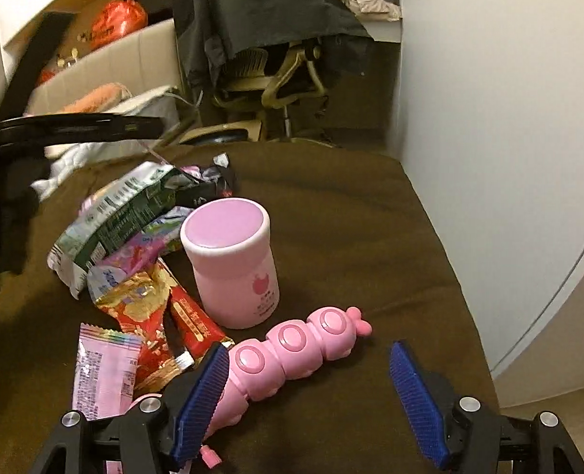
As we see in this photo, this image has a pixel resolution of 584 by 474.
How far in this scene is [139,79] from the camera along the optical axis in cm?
110.0

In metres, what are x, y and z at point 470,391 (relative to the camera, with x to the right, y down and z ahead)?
(0.105, 0.089, 0.133)

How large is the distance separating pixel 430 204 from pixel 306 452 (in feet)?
2.802

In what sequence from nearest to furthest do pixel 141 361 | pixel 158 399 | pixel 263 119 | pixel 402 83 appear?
pixel 158 399 < pixel 141 361 < pixel 402 83 < pixel 263 119

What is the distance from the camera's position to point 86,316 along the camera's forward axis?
18.2cm

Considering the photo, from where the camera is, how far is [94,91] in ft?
3.467

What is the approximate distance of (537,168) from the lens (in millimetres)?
289

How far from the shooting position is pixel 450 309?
0.179 metres

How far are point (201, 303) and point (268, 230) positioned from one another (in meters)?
0.078

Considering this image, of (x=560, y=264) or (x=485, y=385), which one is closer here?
(x=485, y=385)

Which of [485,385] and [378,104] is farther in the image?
[378,104]

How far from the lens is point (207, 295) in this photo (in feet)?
0.546

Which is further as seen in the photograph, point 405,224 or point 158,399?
point 405,224

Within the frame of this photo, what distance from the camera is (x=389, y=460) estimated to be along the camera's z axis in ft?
0.359

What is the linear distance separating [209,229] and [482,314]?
52.5cm

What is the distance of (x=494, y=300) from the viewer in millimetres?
416

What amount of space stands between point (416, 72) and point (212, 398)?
1101 millimetres

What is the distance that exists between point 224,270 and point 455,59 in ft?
2.305

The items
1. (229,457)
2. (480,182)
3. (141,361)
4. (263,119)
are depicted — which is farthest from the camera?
(263,119)

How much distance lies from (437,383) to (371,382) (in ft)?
0.246

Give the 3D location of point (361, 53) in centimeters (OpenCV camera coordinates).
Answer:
(21.9, -62.1, 82.7)

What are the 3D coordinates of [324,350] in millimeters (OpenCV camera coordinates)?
(17, 59, 145)

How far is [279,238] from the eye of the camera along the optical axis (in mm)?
241
